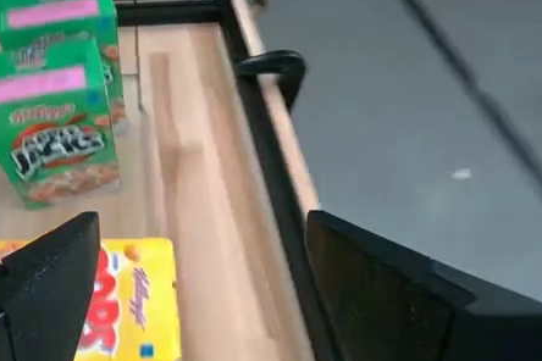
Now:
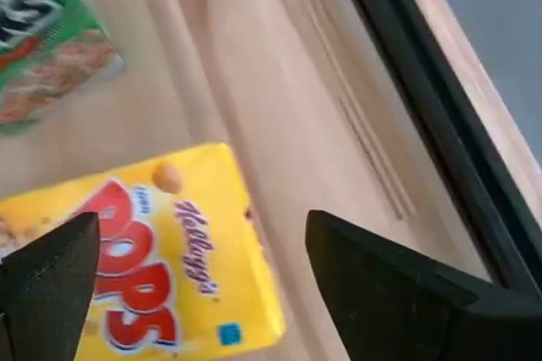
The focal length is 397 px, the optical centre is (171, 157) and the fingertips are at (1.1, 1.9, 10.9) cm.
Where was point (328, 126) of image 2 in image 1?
[235, 257]
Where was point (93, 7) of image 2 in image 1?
[116, 149]
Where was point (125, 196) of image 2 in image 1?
[107, 255]
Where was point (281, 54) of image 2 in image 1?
[216, 208]
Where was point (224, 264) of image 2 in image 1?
[153, 309]
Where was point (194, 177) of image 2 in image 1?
[148, 255]
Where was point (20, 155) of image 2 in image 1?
[31, 224]
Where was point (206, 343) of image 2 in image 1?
[132, 353]
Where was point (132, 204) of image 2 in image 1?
[108, 262]
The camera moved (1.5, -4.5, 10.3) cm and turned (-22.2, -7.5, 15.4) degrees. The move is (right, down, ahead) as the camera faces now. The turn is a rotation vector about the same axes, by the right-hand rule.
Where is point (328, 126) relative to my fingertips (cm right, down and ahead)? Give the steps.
In image 1: (235, 257)
Lens distortion: small
Corrected for the turn = (235, 257) rotated by (22.2, 7.5, -15.4) degrees = (293, 75)
Shift in y = 75 - 126 = -51 px
Pixels from centre = 75 - 157 = -82 px
Depth = (focal length × move down - pixels from centre × move ahead) / shift = (397 × (-4.5) - (-82) × 10.3) / (-51) = (-1786.5 - (-844.6)) / (-51) = -941.9 / (-51) = 18.5 cm
Right of the camera = (x - centre x) × depth / focal length = (328 - 171) × 18.5 / 397 = 7.3 cm
Down from the camera = (y - centre y) × depth / focal length = (126 - 157) × 18.5 / 397 = -1.4 cm
Offset = (right, down, depth) - fingertips = (7.3, -1.4, 18.5) - (1.1, 1.9, 10.9) = (6.2, -3.3, 7.6) cm
Between the fingers? no
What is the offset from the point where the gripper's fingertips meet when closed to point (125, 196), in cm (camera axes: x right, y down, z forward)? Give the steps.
In image 1: (107, 255)
Lens distortion: small
Corrected for the turn = (107, 255) rotated by (22.2, 7.5, -15.4) degrees = (167, 106)
Shift in y = 106 - 196 = -90 px
Pixels from centre = 106 - 157 = -51 px
Depth = (focal length × move down - pixels from centre × move ahead) / shift = (397 × (-4.5) - (-51) × 10.3) / (-90) = (-1786.5 - (-525.3)) / (-90) = -1261.2 / (-90) = 14.0 cm
Right of the camera = (x - centre x) × depth / focal length = (125 - 171) × 14.0 / 397 = -1.6 cm
Down from the camera = (y - centre y) × depth / focal length = (196 - 157) × 14.0 / 397 = 1.4 cm
Offset = (right, down, depth) - fingertips = (-1.6, 1.4, 14.0) - (1.1, 1.9, 10.9) = (-2.7, -0.5, 3.1) cm
Between the fingers? no
